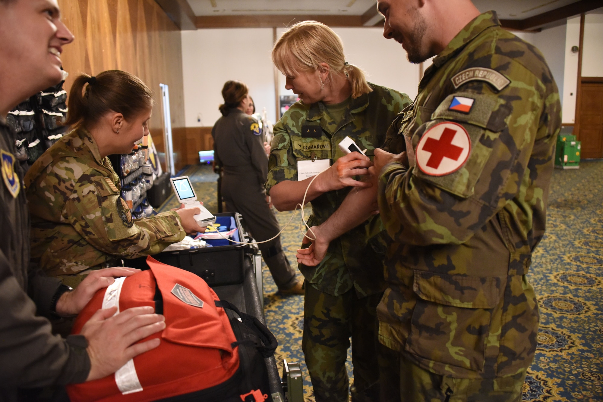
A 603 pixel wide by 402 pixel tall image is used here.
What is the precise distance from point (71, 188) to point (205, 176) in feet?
27.9

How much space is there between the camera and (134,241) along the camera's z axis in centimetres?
139

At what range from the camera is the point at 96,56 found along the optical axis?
4.09 m

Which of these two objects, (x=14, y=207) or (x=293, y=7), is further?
(x=293, y=7)

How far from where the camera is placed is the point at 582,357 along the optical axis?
2.43 metres

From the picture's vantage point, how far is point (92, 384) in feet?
2.76

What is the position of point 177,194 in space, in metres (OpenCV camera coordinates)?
(-0.56, -0.03, 1.92)

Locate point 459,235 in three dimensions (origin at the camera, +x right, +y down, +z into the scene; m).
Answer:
(0.33, 0.07, 0.88)

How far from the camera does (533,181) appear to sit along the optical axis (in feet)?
3.11

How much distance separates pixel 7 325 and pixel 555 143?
1.08m

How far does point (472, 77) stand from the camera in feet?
2.88

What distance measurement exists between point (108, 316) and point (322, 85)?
3.38ft

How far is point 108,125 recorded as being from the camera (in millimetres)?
1403

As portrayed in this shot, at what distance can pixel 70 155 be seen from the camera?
130 centimetres

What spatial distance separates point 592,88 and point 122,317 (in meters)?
13.4

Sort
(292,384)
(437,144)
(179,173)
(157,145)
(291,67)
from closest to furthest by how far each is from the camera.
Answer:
(437,144), (292,384), (291,67), (157,145), (179,173)

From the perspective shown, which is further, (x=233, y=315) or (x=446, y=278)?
(x=233, y=315)

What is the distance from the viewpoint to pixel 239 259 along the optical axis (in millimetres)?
1803

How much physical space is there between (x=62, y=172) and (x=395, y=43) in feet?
38.7

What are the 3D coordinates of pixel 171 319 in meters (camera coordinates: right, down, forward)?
(-0.29, 0.27, 0.95)

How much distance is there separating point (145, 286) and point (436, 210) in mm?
699

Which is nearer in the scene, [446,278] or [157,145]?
[446,278]

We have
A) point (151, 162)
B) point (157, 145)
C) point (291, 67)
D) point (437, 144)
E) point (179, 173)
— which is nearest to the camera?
point (437, 144)
